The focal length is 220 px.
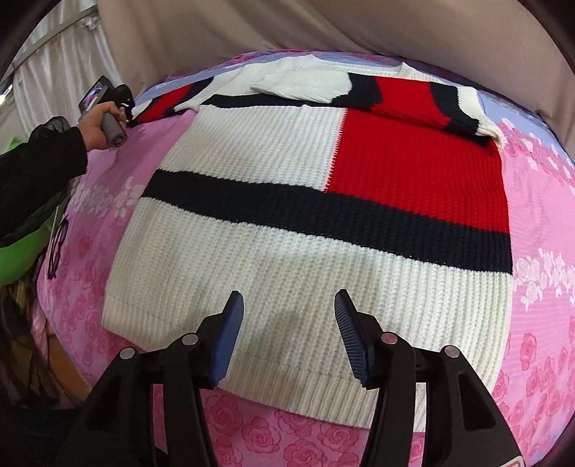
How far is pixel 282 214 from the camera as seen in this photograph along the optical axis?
185 millimetres

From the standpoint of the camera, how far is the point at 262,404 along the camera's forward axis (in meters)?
0.131

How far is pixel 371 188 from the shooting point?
0.182 meters

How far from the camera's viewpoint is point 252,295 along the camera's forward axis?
161 millimetres

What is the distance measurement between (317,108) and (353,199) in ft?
0.489

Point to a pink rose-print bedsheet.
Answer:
(539, 252)

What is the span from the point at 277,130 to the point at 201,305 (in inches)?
7.94

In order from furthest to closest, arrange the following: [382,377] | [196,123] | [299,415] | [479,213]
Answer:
1. [196,123]
2. [479,213]
3. [299,415]
4. [382,377]

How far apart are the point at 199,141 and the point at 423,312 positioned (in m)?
0.306

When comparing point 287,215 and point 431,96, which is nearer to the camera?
point 287,215

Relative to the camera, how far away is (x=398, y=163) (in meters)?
0.189

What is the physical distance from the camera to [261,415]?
0.422 feet

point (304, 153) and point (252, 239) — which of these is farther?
point (304, 153)

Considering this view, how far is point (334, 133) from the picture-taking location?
0.219 m

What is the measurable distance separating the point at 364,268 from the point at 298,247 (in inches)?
2.10

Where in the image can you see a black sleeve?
[40, 169]

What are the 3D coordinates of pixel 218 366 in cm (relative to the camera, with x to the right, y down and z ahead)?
(-2.6, 4.7, 7.1)

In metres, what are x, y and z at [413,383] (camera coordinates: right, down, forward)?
(0.040, 0.045, 0.052)

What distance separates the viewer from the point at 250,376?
13.6 centimetres
